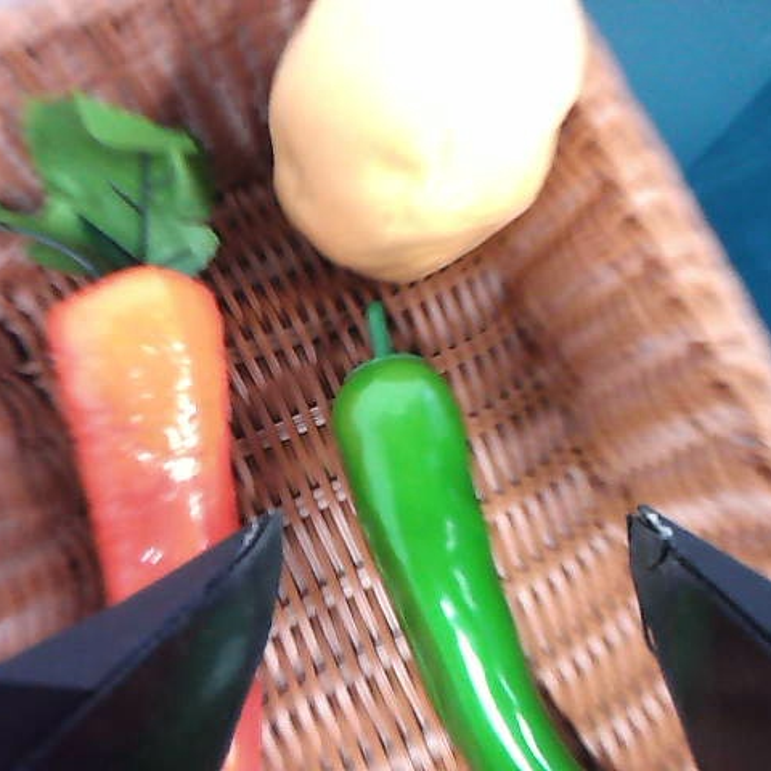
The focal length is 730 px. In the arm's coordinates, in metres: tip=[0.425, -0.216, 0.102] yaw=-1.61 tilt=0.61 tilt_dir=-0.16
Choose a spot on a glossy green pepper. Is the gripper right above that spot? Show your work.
Glossy green pepper: pixel (424, 546)
Going straight down, the gripper lands at: (444, 543)
Error right in the picture ≈ -0.004 m
Error up in the picture ≈ 0.000 m
Picture right, in the arm's axes = (cos(yaw), sin(yaw)) = (cos(-1.61), sin(-1.61)) = (-0.039, -0.999)
Picture up, in the arm's axes = (-sin(yaw), cos(yaw)) = (0.999, -0.039)
Move = error right × picture right + error up × picture up = -0.004 × (-0.039, -0.999) + 0.000 × (0.999, -0.039) = (0.000, 0.004) m
Goal = tip + move = (0.425, -0.216) + (0.000, 0.004) = (0.425, -0.212) m
Distance to move = √(0.000² + 0.004²) = 0.004 m
Lined up (within 0.02 m)? 0.004 < 0.02, so yes
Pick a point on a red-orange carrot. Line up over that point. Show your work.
Red-orange carrot: pixel (143, 402)
Going straight down, the gripper lands at: (444, 543)
Error right in the picture ≈ -0.070 m
Error up in the picture ≈ 0.033 m
Picture right, in the arm's axes = (cos(yaw), sin(yaw)) = (cos(-1.61), sin(-1.61)) = (-0.039, -0.999)
Picture up, in the arm's axes = (-sin(yaw), cos(yaw)) = (0.999, -0.039)
Move = error right × picture right + error up × picture up = -0.070 × (-0.039, -0.999) + 0.033 × (0.999, -0.039) = (0.036, 0.069) m
Goal = tip + move = (0.425, -0.216) + (0.036, 0.069) = (0.461, -0.147) m
Distance to move = √(0.036² + 0.069²) = 0.078 m
Lined up already (within 0.02 m)? 0.078 ≥ 0.02, so no
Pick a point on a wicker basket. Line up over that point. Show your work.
Wicker basket: pixel (640, 354)
Going straight down, the gripper lands at: (444, 543)
Error right in the picture ≈ 0.051 m
Error up in the picture ≈ 0.048 m
Picture right, in the arm's axes = (cos(yaw), sin(yaw)) = (cos(-1.61), sin(-1.61)) = (-0.039, -0.999)
Picture up, in the arm's axes = (-sin(yaw), cos(yaw)) = (0.999, -0.039)
Move = error right × picture right + error up × picture up = 0.051 × (-0.039, -0.999) + 0.048 × (0.999, -0.039) = (0.046, -0.053) m
Goal = tip + move = (0.425, -0.216) + (0.046, -0.053) = (0.471, -0.269) m
Distance to move = √(0.046² + (-0.053)²) = 0.070 m
Lined up already (within 0.02 m)? 0.070 ≥ 0.02, so no
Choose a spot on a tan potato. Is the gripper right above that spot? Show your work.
Tan potato: pixel (413, 121)
Going straight down, the gripper lands at: (444, 543)
Error right in the picture ≈ -0.008 m
Error up in the picture ≈ 0.087 m
Picture right, in the arm's axes = (cos(yaw), sin(yaw)) = (cos(-1.61), sin(-1.61)) = (-0.039, -0.999)
Picture up, in the arm's axes = (-sin(yaw), cos(yaw)) = (0.999, -0.039)
Move = error right × picture right + error up × picture up = -0.008 × (-0.039, -0.999) + 0.087 × (0.999, -0.039) = (0.087, 0.005) m
Goal = tip + move = (0.425, -0.216) + (0.087, 0.005) = (0.512, -0.211) m
Distance to move = √(0.087² + 0.005²) = 0.087 m
Lined up (within 0.02 m)? 0.087 ≥ 0.02, so no
